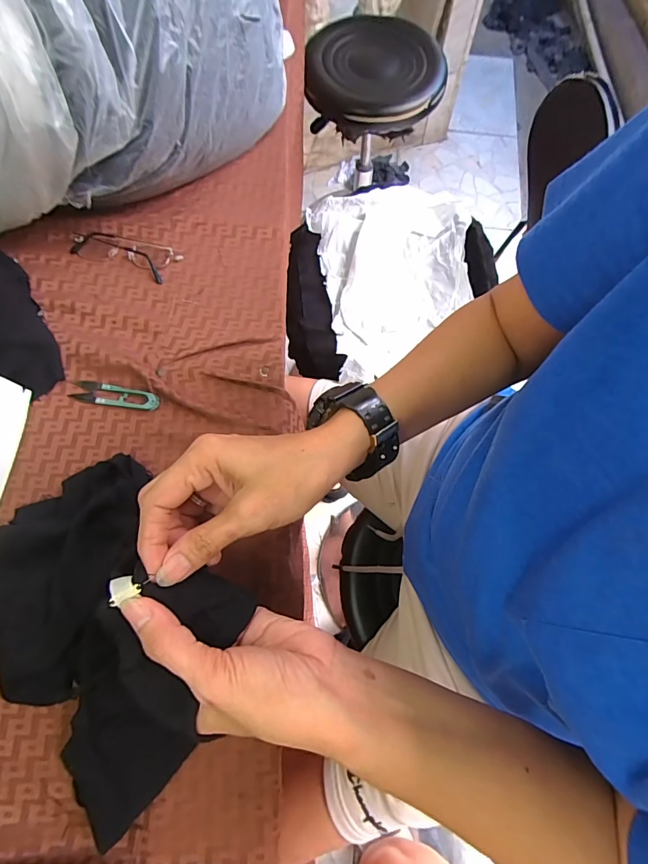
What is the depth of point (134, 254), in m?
0.497
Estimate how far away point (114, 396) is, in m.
0.447
